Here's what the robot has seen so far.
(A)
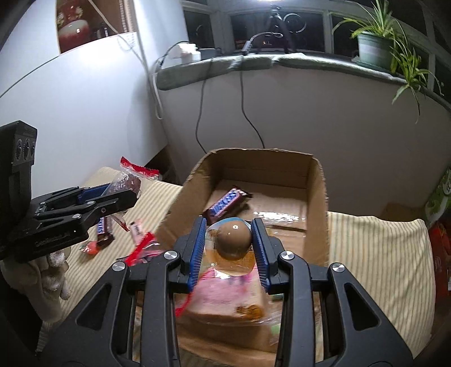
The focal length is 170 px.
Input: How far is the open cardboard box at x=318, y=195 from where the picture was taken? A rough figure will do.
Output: About 8in.
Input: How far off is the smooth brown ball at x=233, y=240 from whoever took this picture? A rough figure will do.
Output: About 4in.
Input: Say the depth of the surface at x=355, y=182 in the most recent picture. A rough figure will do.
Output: About 19in.
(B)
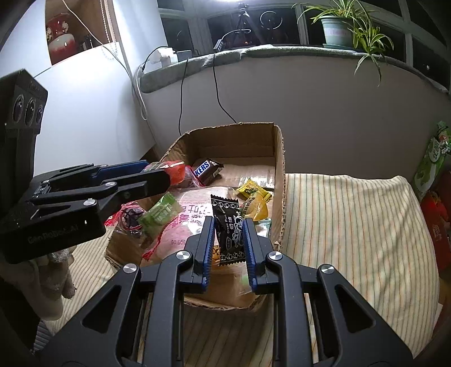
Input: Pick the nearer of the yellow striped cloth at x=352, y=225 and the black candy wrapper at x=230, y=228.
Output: The black candy wrapper.
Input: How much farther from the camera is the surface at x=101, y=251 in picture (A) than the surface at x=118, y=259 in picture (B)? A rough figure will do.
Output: 3in.
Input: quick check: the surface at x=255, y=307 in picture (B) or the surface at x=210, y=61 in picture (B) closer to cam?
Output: The surface at x=255, y=307 in picture (B).
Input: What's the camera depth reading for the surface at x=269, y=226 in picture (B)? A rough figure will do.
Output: About 8in.
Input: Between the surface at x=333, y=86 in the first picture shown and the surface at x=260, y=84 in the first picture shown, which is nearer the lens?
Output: The surface at x=333, y=86 in the first picture shown.
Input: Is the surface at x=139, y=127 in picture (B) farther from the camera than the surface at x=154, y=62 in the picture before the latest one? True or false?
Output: True.
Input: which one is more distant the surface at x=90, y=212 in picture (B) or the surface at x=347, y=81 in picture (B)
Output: The surface at x=347, y=81 in picture (B).
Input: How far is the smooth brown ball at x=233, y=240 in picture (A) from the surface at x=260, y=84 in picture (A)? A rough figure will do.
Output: About 17in.
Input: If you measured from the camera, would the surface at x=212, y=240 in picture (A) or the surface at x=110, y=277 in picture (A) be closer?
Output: The surface at x=110, y=277 in picture (A).
